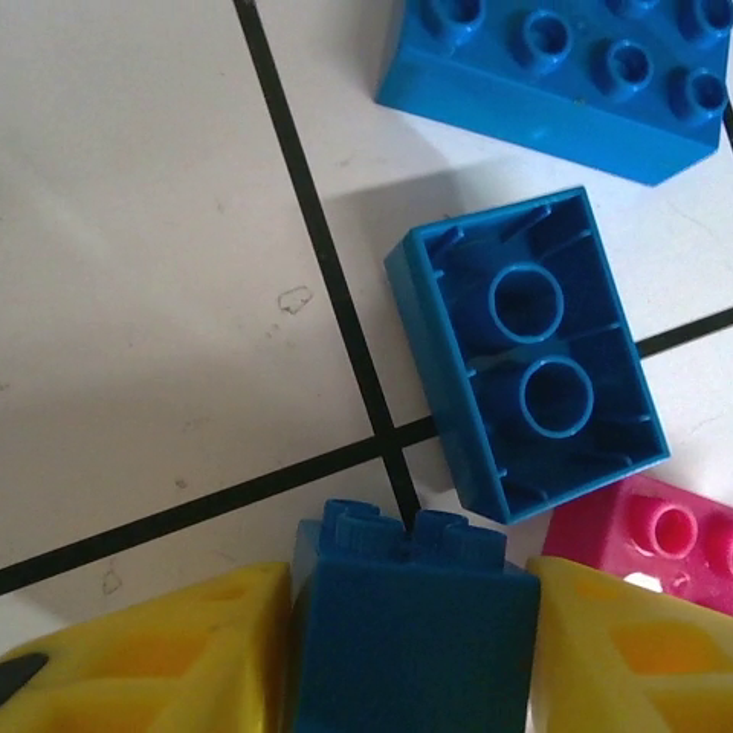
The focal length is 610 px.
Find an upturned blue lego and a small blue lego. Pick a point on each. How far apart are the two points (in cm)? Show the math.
Upturned blue lego: at (527, 351), depth ~ 10.2 cm
Small blue lego: at (413, 626), depth ~ 7.4 cm
Gap in the image plane ~ 4.0 cm
Depth gap = 10.2 - 7.4 = 2.8 cm
Straight-line distance = sqrt(gap in the image plane**2 + depth gap**2) = sqrt(4.0**2 + 2.8**2) = 4.9 cm
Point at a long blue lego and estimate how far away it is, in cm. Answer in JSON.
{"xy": [565, 69], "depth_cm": 10.6}
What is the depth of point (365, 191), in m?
0.115
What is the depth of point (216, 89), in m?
0.109
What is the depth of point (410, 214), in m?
0.116
